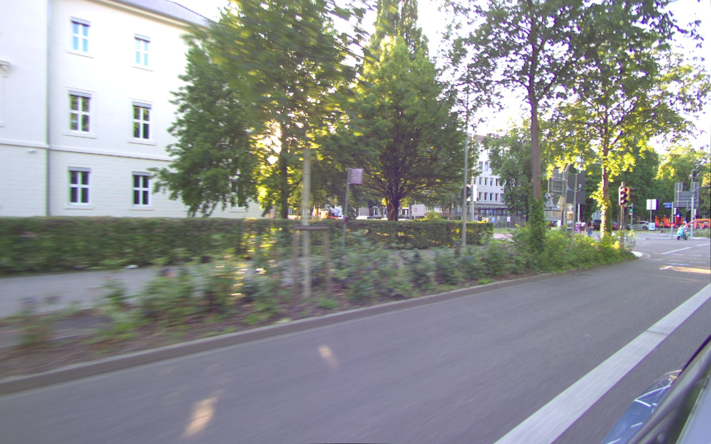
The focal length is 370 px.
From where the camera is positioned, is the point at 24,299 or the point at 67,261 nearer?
the point at 24,299

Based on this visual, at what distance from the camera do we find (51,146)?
779 inches

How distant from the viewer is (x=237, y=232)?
11.1 meters

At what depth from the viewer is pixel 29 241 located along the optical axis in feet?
26.9

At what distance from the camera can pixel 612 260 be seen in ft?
43.4

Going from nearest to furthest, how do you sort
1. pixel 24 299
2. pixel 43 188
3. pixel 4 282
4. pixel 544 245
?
pixel 24 299 < pixel 4 282 < pixel 544 245 < pixel 43 188

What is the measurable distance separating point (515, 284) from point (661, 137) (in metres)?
12.1

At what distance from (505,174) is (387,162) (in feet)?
162

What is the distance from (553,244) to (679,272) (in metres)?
3.48

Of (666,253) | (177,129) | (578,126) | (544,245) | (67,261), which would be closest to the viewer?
(67,261)

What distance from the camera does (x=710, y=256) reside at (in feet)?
50.3

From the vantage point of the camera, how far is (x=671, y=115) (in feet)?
39.5

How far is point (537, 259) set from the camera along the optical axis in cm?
1066

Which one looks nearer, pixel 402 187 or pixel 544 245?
pixel 544 245

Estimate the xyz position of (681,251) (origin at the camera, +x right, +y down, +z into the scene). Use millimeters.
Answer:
(16244, 1590, 18079)

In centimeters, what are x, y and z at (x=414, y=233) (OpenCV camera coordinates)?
(282, 67, 1614)

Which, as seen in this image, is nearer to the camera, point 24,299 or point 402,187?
point 24,299

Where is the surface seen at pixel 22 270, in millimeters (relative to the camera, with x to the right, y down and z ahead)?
(-7181, 1114, 8041)

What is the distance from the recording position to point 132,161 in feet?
72.6

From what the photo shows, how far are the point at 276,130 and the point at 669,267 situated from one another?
43.6 feet

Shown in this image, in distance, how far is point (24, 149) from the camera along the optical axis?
1885 centimetres

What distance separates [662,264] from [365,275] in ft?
38.0

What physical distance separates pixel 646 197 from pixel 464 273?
54922mm
